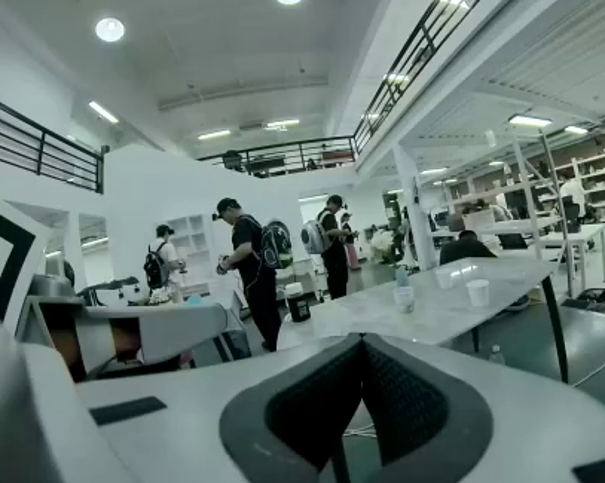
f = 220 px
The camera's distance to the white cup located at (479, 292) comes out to 1.8 feet.
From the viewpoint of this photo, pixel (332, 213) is 9.3 feet away.
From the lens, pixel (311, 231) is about 9.2 feet away.
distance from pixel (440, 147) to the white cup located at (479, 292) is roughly 14.5 feet
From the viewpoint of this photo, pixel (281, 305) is 12.8 feet away.
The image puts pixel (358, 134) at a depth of 17.6 feet.
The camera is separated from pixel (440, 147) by 12.3 feet.
